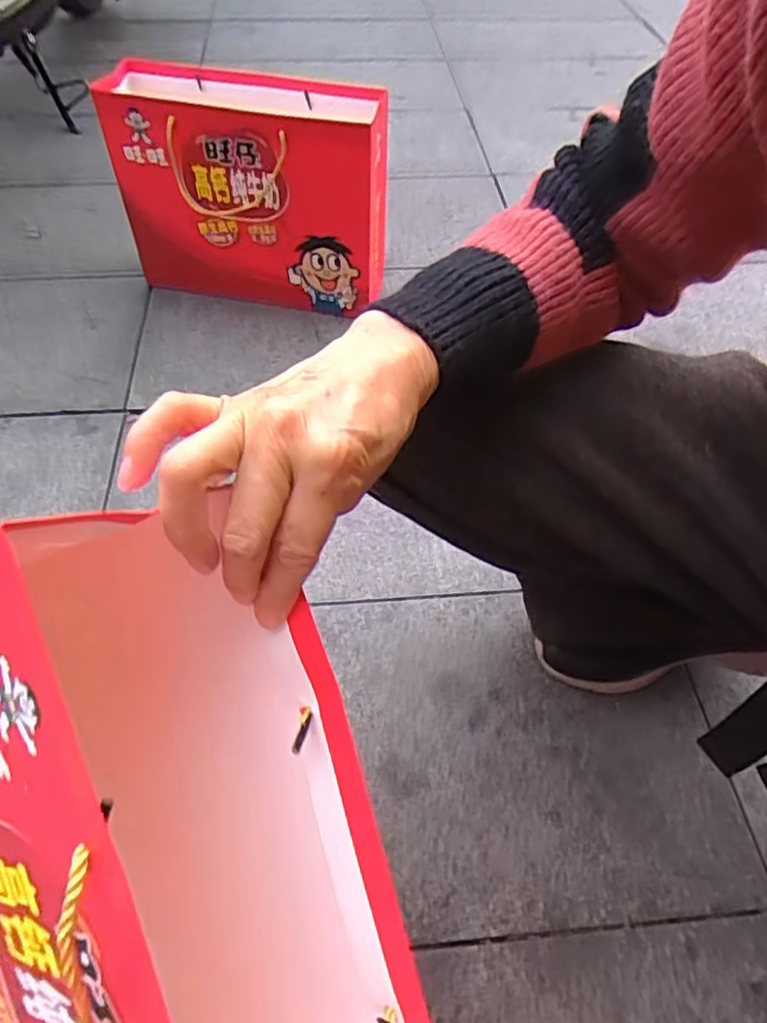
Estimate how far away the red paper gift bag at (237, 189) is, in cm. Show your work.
Endpoints: (94, 109), (388, 109)
Physical size ≈ 41.5 cm
Size in pixels = 388 - 94 = 294 px
Focal length ≈ 640 px
Distance = focal length · physical size / size in pixels = 640 · 41.5 / 294 = 90.3 cm
